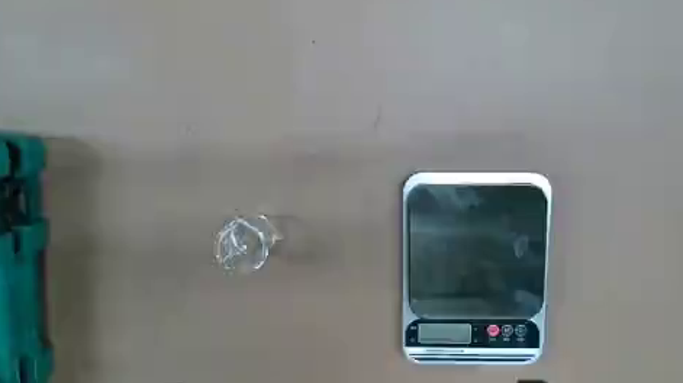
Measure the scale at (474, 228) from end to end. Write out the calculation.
True span ≈ 20.1 cm
Edges: (475, 363), (477, 173)
Apparent span = √((477 - 475)² + (363 - 173)²) = 190 px
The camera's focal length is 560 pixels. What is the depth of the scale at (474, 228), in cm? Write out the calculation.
Depth = focal length × true span / apparent span = 560 × 20.1 / 190 = 59.2 cm
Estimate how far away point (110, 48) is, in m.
0.559
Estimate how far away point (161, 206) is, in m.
0.587
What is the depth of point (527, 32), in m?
0.549
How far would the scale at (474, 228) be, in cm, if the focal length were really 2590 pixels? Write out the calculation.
Depth = focal length × true span / apparent span = 2590 × 20.1 / 190 = 274.0 cm
